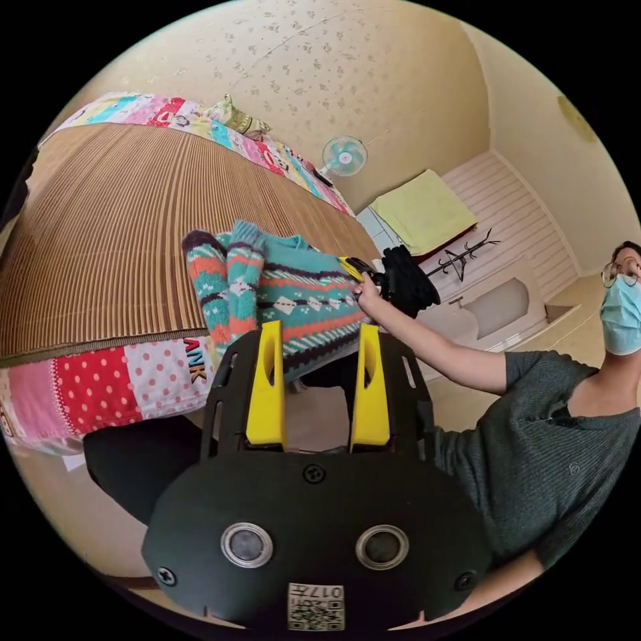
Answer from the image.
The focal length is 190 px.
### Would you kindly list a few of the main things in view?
Bed, sweater, fan, gripper, masked person, coat rack

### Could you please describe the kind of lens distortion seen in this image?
Circular fisheye view with black corners

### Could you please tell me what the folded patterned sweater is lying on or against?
The edge of the bed

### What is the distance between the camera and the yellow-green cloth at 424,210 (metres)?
2.07 meters

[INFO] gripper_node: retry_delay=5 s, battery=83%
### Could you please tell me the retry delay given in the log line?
5 s

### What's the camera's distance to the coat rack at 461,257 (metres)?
2.15 meters

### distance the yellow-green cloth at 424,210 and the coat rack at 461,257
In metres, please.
0.84 meters

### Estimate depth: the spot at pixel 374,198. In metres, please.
2.34 meters

